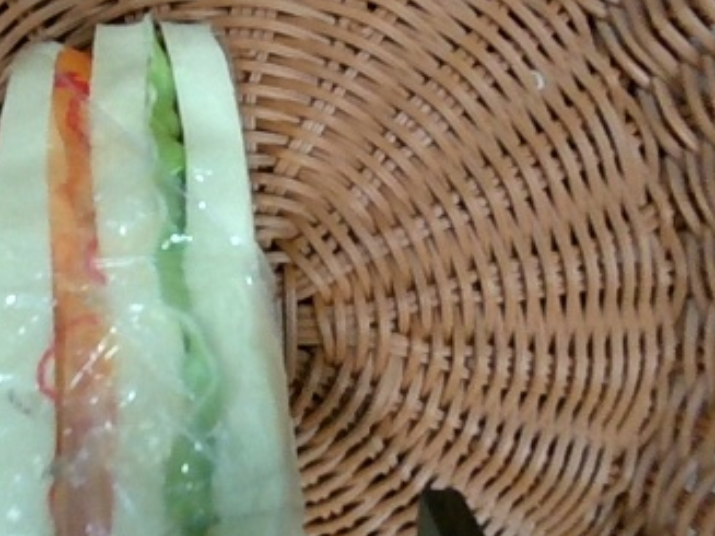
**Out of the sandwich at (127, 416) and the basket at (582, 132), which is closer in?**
sandwich

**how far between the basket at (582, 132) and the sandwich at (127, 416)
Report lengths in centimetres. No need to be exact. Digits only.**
13

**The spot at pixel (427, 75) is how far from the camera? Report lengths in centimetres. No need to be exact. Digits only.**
20

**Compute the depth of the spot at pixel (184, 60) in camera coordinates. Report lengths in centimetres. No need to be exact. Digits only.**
17

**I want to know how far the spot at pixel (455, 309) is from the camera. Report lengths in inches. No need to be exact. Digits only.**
8

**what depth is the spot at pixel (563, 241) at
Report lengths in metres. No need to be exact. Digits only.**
0.21

